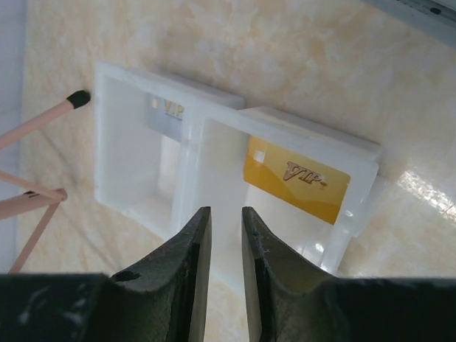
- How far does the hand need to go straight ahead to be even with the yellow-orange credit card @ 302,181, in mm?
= 64
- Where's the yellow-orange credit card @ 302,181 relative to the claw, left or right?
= right
